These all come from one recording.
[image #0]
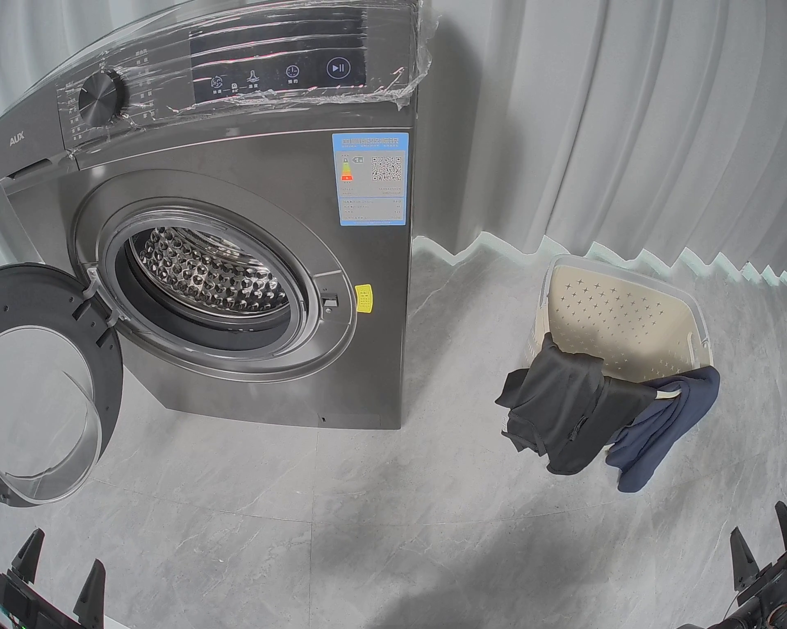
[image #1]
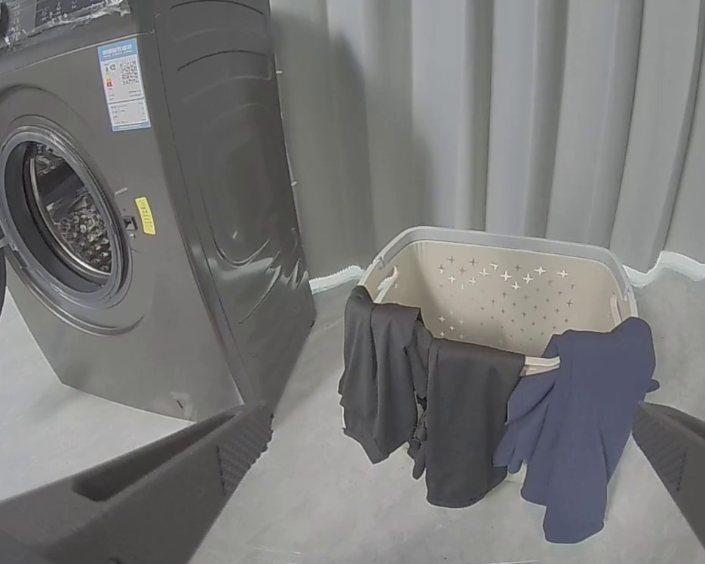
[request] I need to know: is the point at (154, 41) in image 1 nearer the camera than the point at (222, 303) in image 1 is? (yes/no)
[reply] Yes
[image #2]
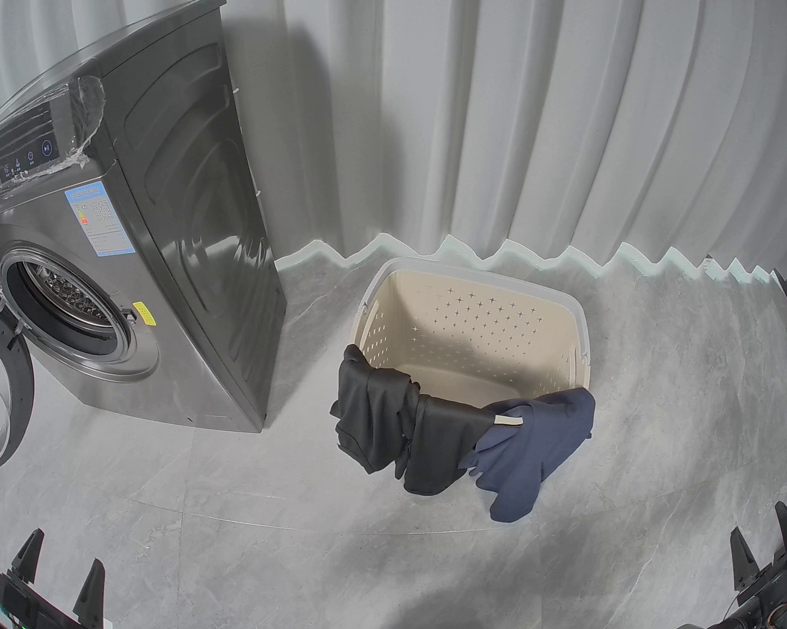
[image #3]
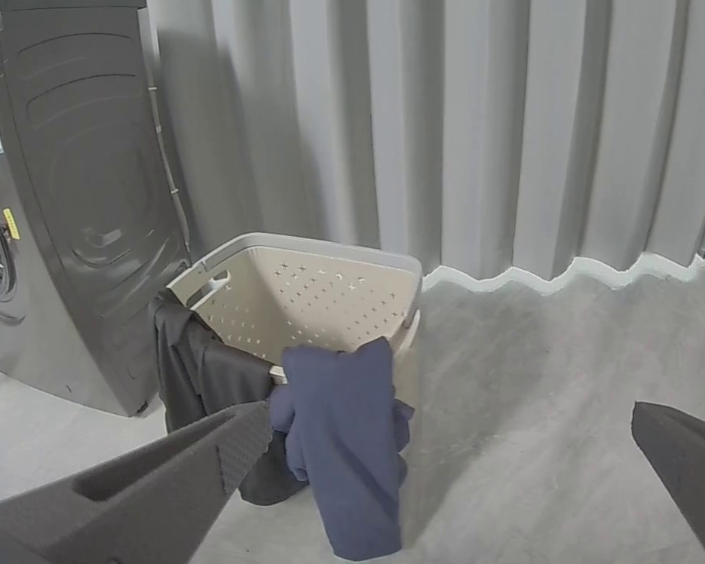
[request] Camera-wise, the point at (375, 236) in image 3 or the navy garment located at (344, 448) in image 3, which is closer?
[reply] The navy garment located at (344, 448) in image 3
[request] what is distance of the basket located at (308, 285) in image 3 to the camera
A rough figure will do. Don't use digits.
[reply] Seventy-six centimetres
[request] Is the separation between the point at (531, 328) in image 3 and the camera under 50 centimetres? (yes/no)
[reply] No
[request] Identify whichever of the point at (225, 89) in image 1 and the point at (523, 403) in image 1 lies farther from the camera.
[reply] The point at (225, 89) in image 1
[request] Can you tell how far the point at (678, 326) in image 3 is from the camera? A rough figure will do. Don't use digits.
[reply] Eighty-one centimetres
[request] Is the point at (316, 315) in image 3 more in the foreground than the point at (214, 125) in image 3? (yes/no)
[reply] Yes
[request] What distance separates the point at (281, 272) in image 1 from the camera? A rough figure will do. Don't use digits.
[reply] Eighty-six centimetres
